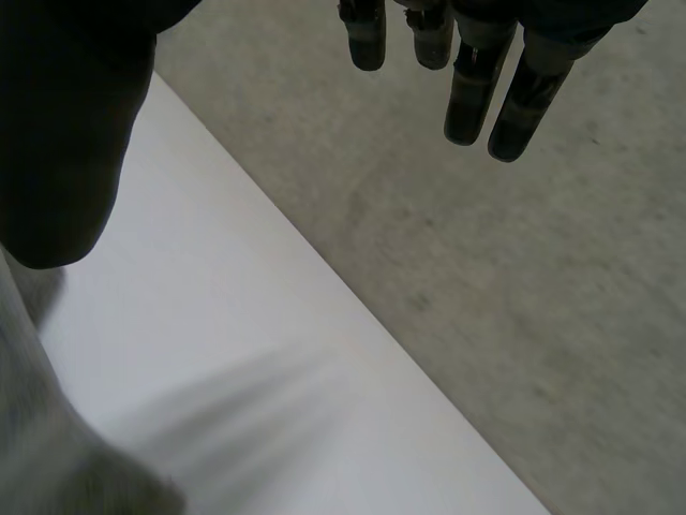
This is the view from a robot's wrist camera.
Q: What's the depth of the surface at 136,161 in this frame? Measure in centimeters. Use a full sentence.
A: The distance between the lens and the surface at 136,161 is 53.1 cm.
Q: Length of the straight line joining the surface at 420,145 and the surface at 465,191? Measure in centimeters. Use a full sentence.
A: The 3D distance between the surface at 420,145 and the surface at 465,191 comes to 9.9 cm.
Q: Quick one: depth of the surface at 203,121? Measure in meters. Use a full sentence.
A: The surface at 203,121 is at a depth of 0.826 m.
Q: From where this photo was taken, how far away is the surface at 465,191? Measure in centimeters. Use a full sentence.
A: The distance from the camera to the surface at 465,191 is 61.3 cm.
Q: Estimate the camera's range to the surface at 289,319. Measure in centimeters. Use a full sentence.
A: The surface at 289,319 is at a depth of 50.8 cm.
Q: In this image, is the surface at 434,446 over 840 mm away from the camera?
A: No
